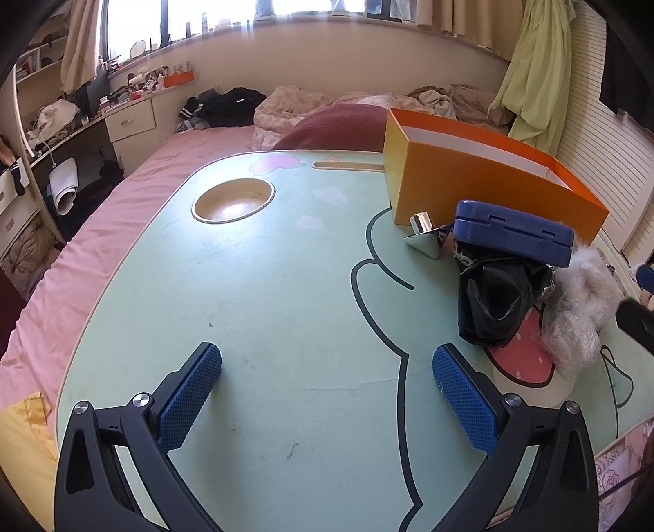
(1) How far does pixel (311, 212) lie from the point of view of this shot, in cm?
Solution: Around 19.1cm.
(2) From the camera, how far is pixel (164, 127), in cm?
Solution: Somewhere near 78.3cm.
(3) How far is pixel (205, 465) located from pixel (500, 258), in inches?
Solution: I get 6.1in.
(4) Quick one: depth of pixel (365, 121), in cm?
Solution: Maybe 27.9cm.
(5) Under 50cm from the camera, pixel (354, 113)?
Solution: Yep
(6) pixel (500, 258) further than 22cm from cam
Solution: Nope
